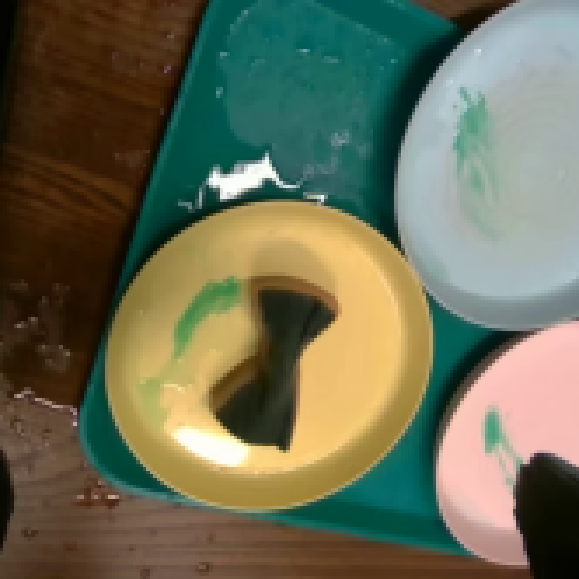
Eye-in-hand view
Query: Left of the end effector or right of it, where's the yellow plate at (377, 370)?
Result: right
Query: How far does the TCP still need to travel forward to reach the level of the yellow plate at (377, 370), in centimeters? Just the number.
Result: 20.0
